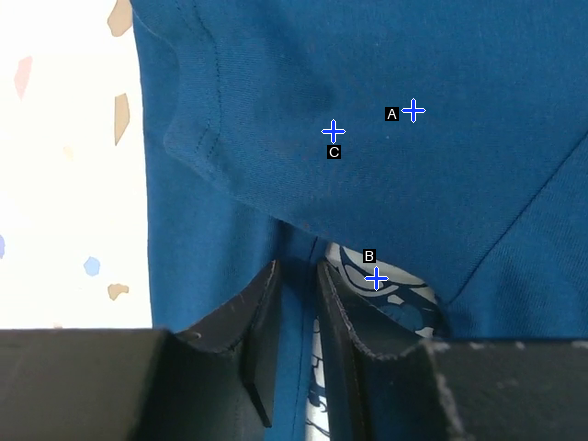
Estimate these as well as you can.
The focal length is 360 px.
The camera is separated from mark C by 132 millimetres.
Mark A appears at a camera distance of 123 millimetres.
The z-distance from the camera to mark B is 144 millimetres.
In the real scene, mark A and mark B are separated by 65 millimetres, point to point.
